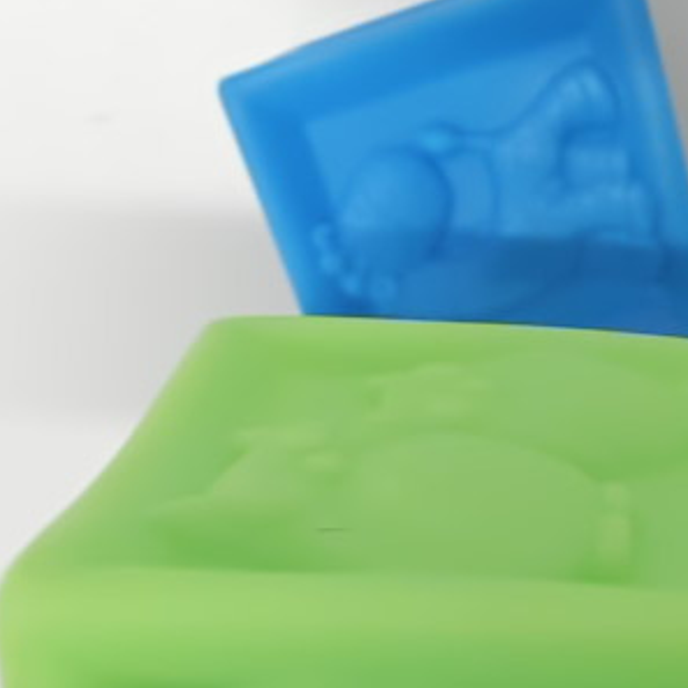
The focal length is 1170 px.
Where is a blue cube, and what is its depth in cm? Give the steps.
Pixel: (464, 156)
Opposite edges: (277, 240), (679, 139)
Span in pixels = sqrt((679 - 277)^2 + (240 - 139)^2) = 414 px
Real span ≈ 5.3 cm
Depth = focal length * real span / span in pixels = 1170 * 5.3 / 414 = 15.0 cm
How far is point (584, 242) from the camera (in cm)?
15.4
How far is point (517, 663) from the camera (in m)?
0.072
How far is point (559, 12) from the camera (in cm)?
14.4
